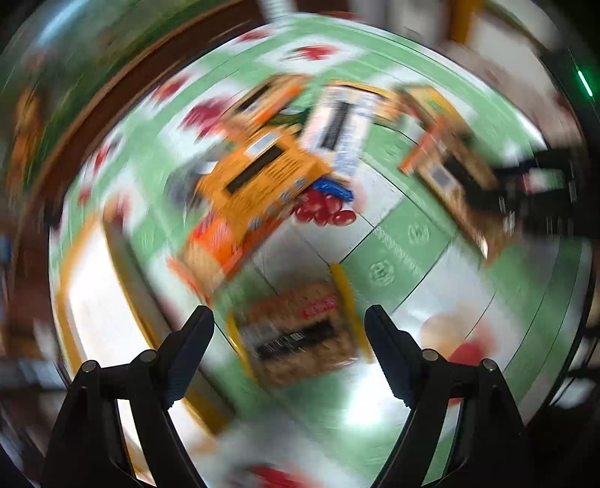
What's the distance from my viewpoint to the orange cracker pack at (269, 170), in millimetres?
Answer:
About 172 millimetres
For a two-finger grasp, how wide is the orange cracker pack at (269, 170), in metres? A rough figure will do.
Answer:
About 0.08 metres
